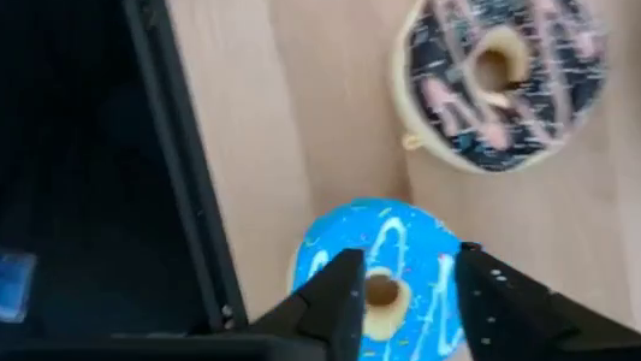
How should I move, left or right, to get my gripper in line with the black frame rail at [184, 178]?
Left.
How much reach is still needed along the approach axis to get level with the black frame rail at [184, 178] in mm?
75 mm.
